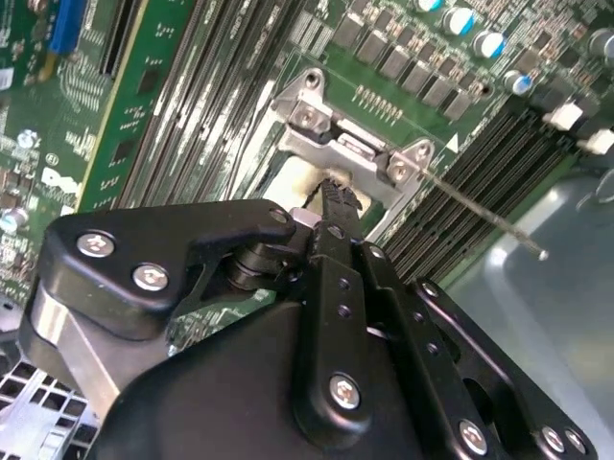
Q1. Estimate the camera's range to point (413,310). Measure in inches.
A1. Approx. 3.8 in.

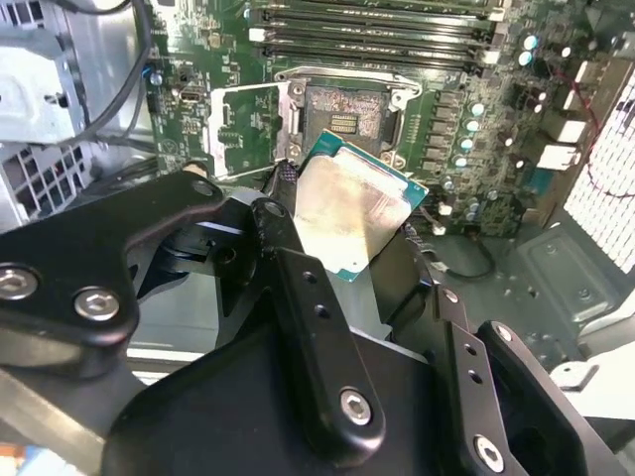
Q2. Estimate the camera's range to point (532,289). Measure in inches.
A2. Approx. 10.6 in.

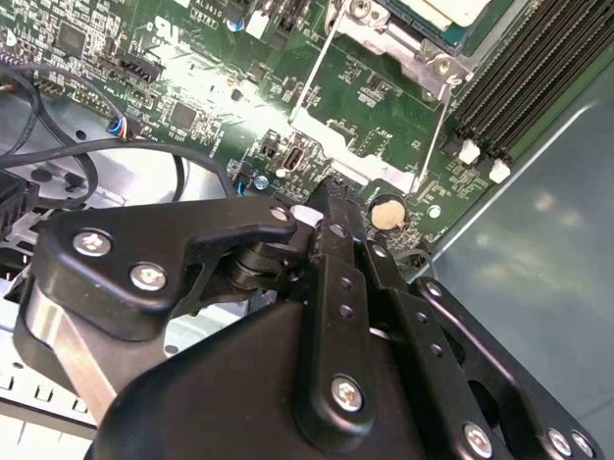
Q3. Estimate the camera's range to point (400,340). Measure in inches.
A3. Approx. 3.5 in.

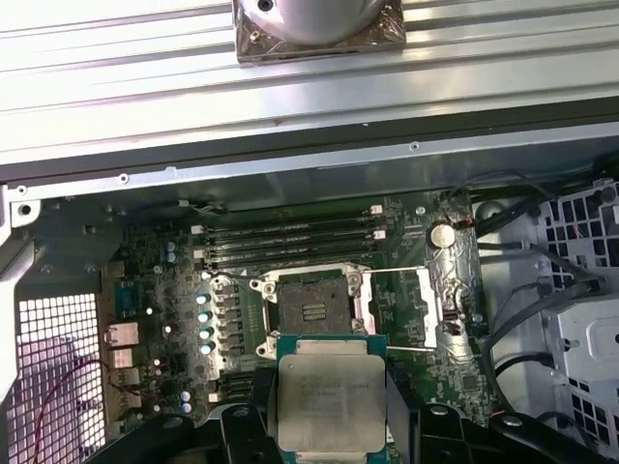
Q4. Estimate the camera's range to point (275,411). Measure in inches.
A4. Approx. 5.8 in.

